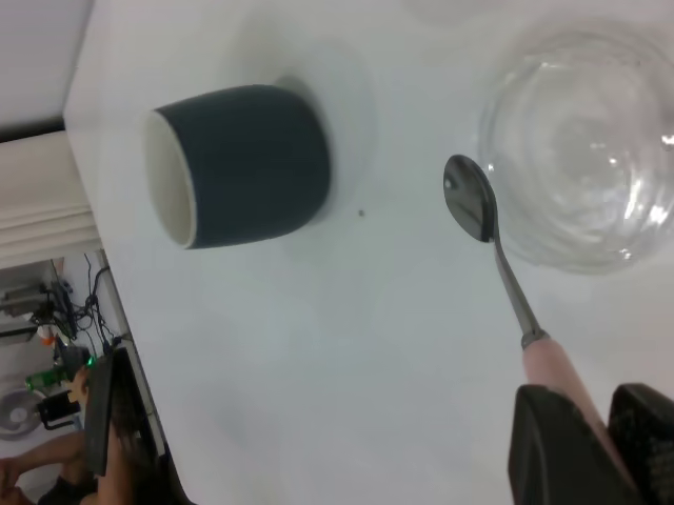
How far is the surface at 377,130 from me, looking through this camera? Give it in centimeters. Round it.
34 cm
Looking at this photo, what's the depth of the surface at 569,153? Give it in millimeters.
247 mm
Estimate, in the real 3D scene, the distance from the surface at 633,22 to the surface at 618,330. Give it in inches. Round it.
4 in
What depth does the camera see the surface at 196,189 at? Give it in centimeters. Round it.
33 cm
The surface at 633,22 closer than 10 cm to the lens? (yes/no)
no
